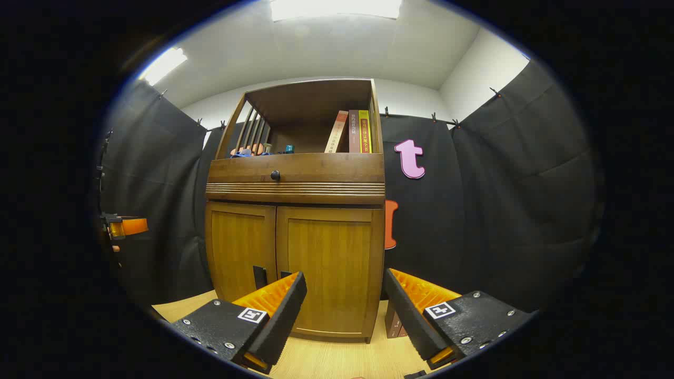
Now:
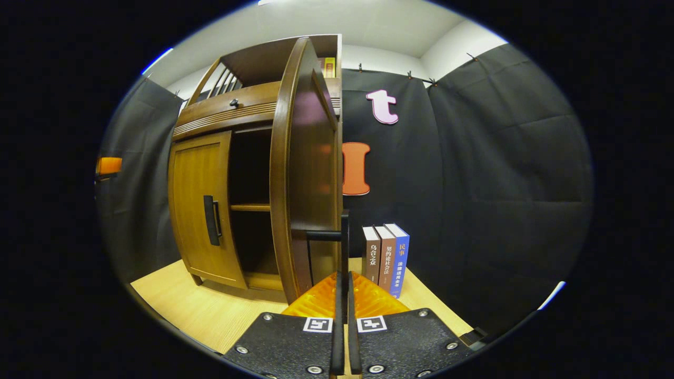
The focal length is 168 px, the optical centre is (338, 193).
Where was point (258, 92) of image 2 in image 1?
[299, 163]
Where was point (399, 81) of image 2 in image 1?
[425, 126]
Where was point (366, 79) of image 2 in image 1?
[393, 126]
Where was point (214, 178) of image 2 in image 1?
[260, 249]
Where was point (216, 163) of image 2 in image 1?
[262, 236]
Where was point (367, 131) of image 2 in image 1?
[395, 186]
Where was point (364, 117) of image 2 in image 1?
[393, 171]
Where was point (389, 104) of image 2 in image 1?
[417, 156]
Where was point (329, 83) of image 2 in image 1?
[373, 162]
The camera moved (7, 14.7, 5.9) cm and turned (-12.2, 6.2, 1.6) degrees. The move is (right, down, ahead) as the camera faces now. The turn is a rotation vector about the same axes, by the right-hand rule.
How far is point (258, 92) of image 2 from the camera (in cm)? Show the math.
In image 1: (299, 163)
Lens distortion: too large to triangulate
Depth by eye ≈ 35.3 cm
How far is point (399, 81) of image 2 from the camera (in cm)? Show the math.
In image 1: (425, 126)
Lens distortion: too large to triangulate
Depth by eye ≈ 93.3 cm
